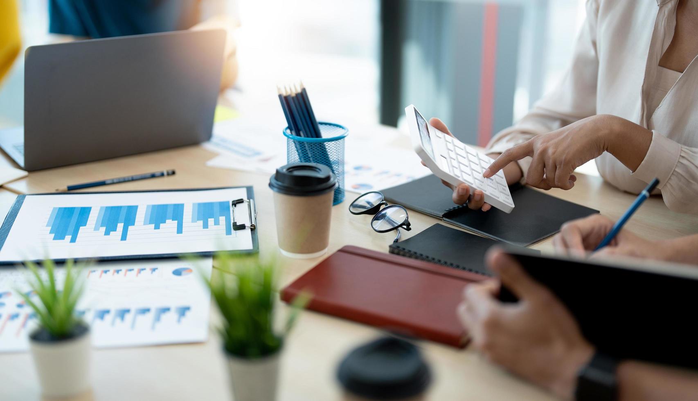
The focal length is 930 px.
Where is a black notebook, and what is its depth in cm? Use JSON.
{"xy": [491, 221], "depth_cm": 122.4}
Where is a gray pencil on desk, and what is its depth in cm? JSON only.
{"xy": [117, 179], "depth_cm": 135.8}
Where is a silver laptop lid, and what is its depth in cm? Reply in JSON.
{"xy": [120, 95], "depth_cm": 140.8}
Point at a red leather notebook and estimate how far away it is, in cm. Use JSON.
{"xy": [387, 293], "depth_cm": 101.7}
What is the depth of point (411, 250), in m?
1.12
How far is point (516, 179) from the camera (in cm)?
135.8
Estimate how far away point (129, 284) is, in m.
1.06
